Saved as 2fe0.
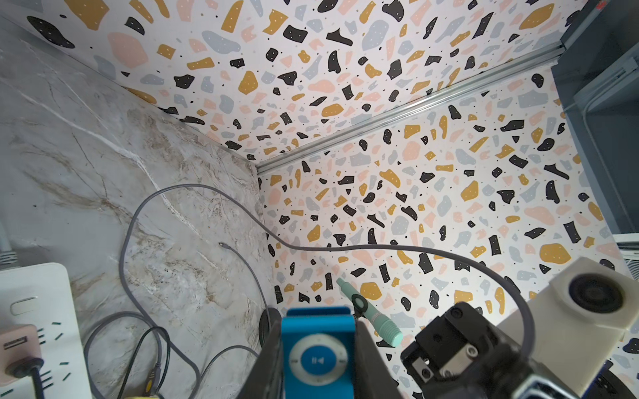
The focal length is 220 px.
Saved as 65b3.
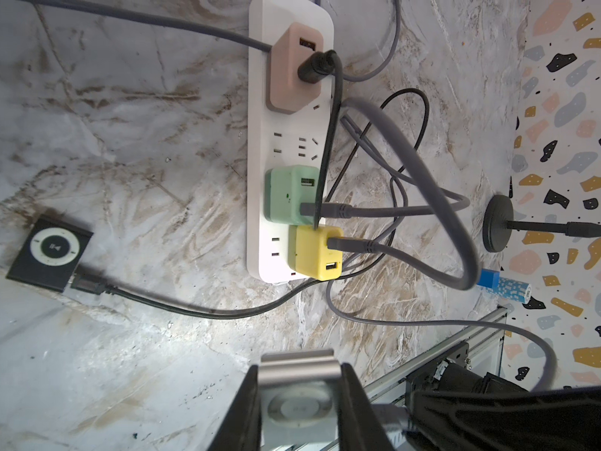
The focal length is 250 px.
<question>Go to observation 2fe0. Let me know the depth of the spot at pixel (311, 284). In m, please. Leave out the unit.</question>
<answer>0.775</answer>
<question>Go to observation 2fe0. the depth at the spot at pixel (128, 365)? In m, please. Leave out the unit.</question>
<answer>0.323</answer>
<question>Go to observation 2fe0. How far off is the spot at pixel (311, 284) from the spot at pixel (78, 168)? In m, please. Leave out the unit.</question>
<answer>0.635</answer>
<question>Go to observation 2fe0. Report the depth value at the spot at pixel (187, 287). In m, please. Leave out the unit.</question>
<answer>0.441</answer>
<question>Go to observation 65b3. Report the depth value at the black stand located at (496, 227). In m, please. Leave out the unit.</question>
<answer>0.533</answer>
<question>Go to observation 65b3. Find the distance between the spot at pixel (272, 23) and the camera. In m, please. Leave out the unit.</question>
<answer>0.209</answer>
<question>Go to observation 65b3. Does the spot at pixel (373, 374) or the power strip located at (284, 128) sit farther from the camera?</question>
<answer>spot at pixel (373, 374)</answer>
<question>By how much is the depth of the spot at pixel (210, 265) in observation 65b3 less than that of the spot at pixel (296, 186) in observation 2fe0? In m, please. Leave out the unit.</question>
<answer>0.598</answer>
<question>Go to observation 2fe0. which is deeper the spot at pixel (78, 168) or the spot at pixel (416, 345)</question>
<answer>spot at pixel (78, 168)</answer>
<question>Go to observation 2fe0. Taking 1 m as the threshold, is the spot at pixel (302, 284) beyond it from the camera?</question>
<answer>no</answer>
